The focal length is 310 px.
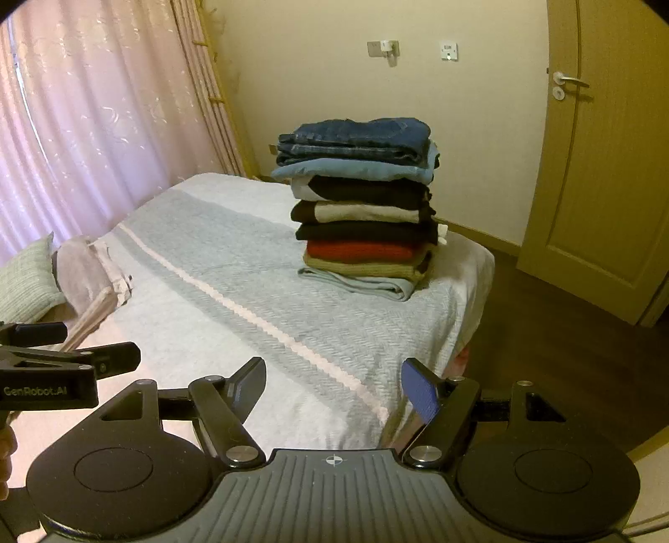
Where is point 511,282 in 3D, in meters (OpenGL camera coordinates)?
(0.953, 0.010, -1.419)

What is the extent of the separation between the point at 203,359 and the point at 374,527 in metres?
0.66

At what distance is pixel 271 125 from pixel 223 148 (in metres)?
0.40

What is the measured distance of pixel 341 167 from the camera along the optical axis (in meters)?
0.50

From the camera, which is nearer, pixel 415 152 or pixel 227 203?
pixel 415 152

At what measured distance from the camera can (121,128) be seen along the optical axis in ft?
4.64

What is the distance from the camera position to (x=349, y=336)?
1.897 ft

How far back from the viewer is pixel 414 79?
1313 mm

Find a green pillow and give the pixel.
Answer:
[25, 284]

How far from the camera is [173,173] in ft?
6.23

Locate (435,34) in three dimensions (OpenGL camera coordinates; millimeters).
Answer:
(518, 1214, -1068)

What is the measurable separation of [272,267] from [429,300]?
38.4 centimetres

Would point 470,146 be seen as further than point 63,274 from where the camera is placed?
Yes

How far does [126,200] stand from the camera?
1.65 meters

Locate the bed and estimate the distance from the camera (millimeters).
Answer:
(234, 272), 777 millimeters

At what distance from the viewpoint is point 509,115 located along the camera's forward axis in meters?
1.14

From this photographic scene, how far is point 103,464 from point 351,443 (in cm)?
45.8

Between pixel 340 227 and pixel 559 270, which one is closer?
pixel 340 227

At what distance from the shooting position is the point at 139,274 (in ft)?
2.89
